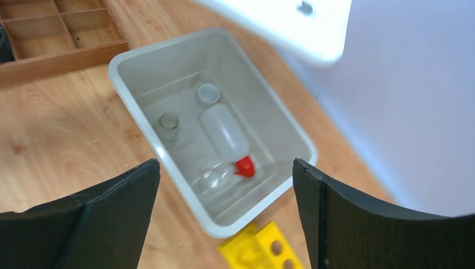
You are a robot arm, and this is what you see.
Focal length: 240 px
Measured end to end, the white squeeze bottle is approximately 15.3 centimeters.
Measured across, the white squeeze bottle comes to 5.7 centimeters.
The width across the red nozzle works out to 3.8 centimeters.
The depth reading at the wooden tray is 46.8 centimeters.
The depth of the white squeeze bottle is 45.1 centimeters.
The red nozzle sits 44.6 centimeters from the camera.
